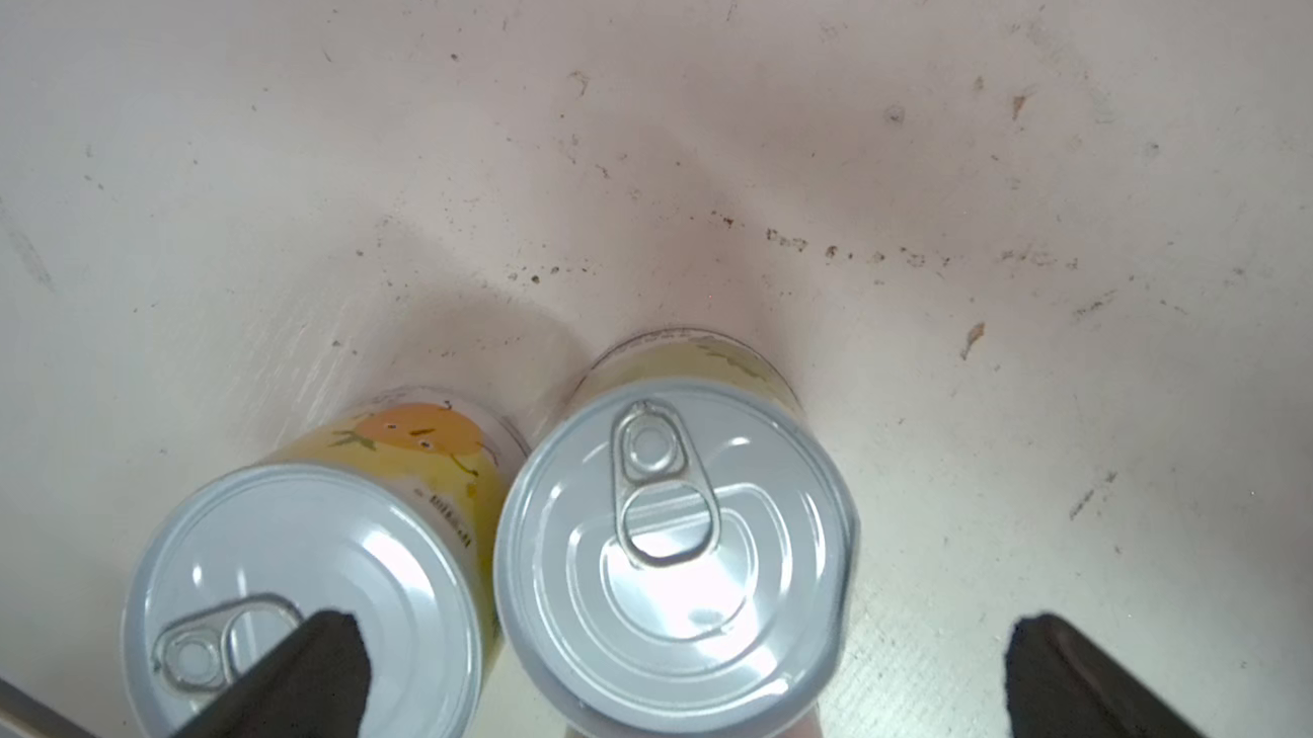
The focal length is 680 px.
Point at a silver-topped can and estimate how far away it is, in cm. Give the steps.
Pixel: (676, 529)
Edge pixels: (501, 521), (852, 569)
Apparent size = sqrt((852 - 501)^2 + (569 - 521)^2) = 354 px
Real size ≈ 7.2 cm
Distance from the camera = focal length * real size / apparent size = 680 * 7.2 / 354 = 13.8 cm
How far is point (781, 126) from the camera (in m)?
0.192
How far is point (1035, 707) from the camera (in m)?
0.088
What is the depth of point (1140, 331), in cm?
19.5
